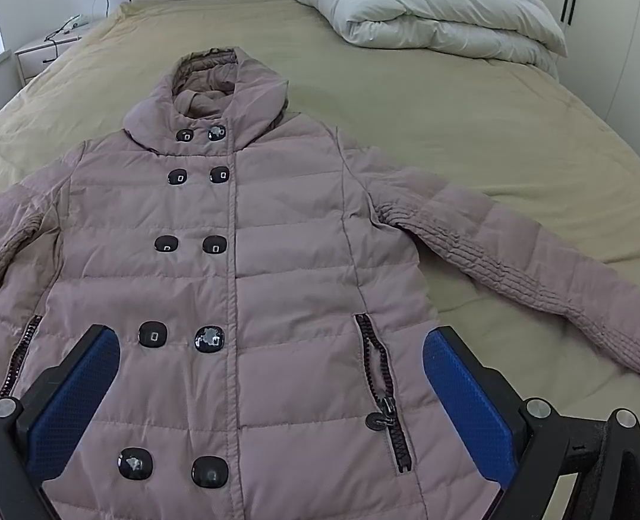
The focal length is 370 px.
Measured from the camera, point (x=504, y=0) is 1.104 m away.
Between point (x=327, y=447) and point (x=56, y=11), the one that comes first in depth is point (x=327, y=447).
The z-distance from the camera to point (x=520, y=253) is 0.457 m.
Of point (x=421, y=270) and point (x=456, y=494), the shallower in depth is point (x=456, y=494).
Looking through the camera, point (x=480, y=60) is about 1.192 m away.
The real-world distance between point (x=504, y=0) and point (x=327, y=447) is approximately 1.664 m.
